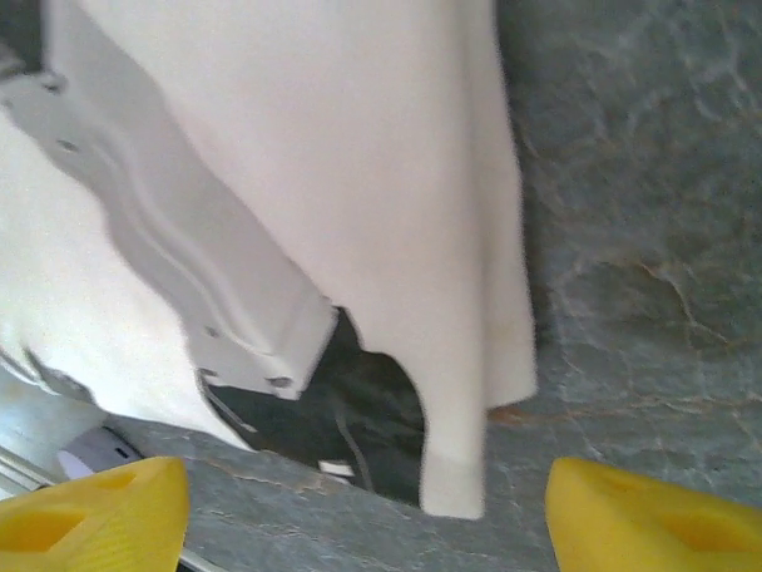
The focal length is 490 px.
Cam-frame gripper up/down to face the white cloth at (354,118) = up
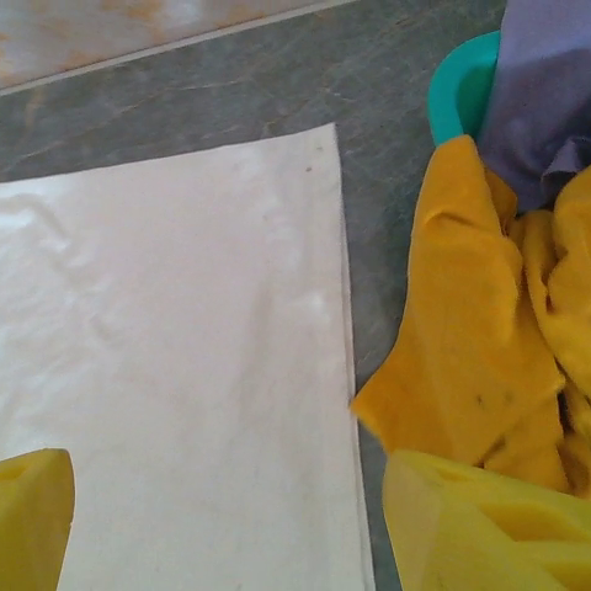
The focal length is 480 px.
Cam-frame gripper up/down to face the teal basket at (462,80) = up
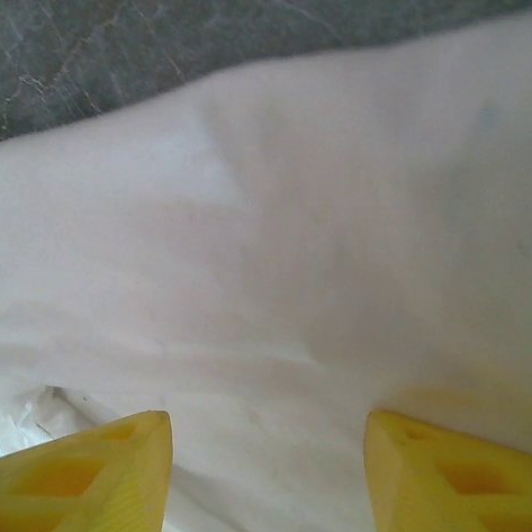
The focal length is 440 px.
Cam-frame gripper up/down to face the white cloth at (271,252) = up
